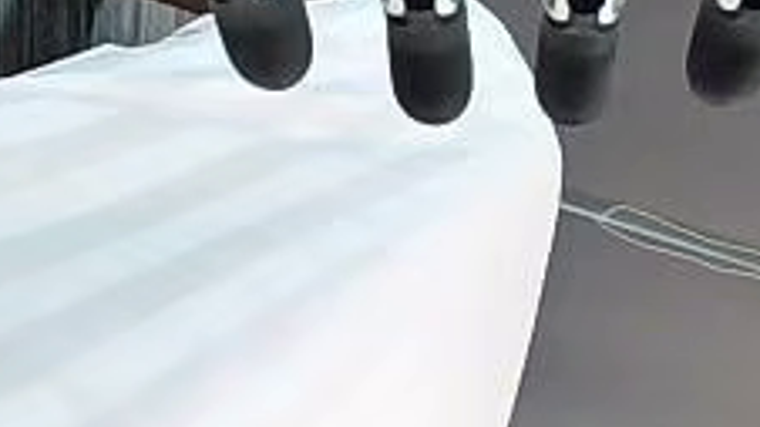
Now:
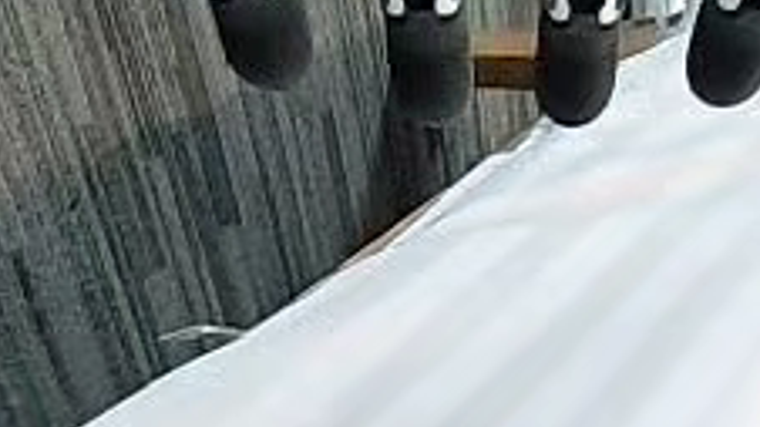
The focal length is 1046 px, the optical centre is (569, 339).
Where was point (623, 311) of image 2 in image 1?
[188, 217]
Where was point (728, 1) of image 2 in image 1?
on the gripper
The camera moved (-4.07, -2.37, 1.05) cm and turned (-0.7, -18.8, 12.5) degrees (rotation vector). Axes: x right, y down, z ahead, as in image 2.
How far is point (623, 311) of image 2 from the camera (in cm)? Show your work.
In image 1: (188, 217)
Lens distortion: small
Corrected for the turn = (188, 217) rotated by (0.7, 18.8, -12.5) degrees = (527, 256)
Disparity in x = 527 - 623 = -96 px
Pixels from centre = 527 - 569 = -42 px
Depth = (focal length × move right - pixels from centre × move ahead) / disparity = (1046 × (-4.07) - (-42) × 1.05) / (-96) = (-4257.22 - (-44.1)) / (-96) = -4213.12 / (-96) = 43.9 cm
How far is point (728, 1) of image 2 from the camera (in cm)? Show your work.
In image 1: it moves with the camera, so can't triangulate
Depth ≈ 15.6 cm
